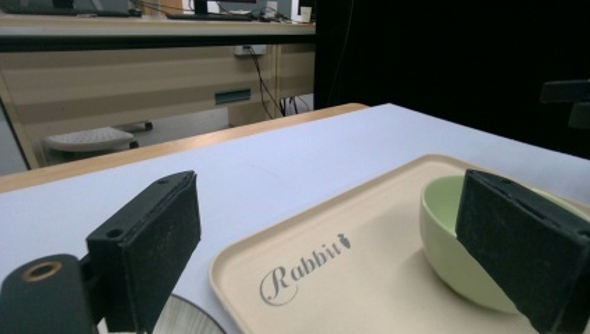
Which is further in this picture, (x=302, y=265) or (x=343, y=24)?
(x=343, y=24)

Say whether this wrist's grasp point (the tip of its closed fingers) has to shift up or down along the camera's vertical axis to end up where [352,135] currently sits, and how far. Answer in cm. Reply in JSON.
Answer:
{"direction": "up", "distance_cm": 6.3}

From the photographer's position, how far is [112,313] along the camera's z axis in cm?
6.2

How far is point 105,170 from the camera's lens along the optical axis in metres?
0.381

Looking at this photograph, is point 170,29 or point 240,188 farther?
point 170,29

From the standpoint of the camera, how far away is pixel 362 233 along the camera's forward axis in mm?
294

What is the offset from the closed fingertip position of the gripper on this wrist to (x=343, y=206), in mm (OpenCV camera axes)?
(43, 36, 217)

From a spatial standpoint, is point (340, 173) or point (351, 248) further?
point (340, 173)

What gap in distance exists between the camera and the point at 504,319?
214 millimetres

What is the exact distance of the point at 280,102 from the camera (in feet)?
5.489

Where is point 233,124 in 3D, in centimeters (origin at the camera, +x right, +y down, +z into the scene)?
(-42.1, -28.9, 204.5)

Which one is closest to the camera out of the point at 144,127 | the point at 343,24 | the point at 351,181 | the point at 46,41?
the point at 351,181

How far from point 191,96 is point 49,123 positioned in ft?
1.760

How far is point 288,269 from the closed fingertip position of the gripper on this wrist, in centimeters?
15.6

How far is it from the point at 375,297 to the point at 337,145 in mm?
293

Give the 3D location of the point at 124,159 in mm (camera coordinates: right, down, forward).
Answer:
(-252, -12, 443)

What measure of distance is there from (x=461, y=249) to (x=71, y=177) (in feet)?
1.477

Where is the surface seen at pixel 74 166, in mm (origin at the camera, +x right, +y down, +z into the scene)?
(-310, -1, 421)

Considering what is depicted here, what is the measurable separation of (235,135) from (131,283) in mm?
504

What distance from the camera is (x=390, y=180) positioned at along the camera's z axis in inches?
15.28

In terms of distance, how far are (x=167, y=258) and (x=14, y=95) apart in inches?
51.81

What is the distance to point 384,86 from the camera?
1240 millimetres

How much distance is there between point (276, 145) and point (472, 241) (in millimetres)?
399

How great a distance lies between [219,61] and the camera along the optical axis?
4.563 ft

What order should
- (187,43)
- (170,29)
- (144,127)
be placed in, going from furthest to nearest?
(144,127) → (170,29) → (187,43)

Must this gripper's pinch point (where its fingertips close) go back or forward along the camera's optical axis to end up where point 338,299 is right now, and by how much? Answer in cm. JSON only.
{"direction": "forward", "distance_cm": 11.1}

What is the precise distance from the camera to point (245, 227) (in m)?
0.297
